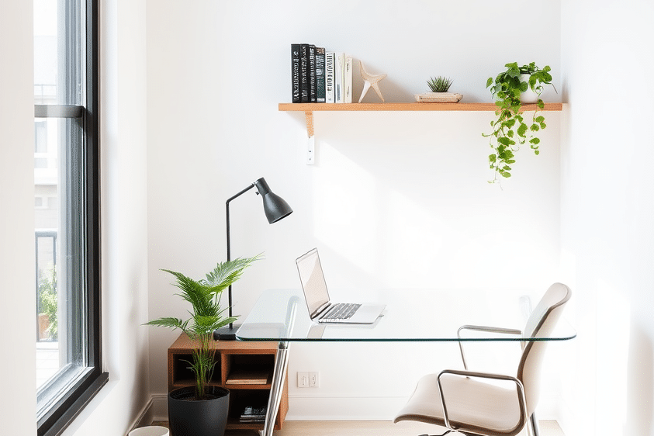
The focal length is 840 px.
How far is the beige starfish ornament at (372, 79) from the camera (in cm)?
373.0
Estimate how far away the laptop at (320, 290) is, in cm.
285.9
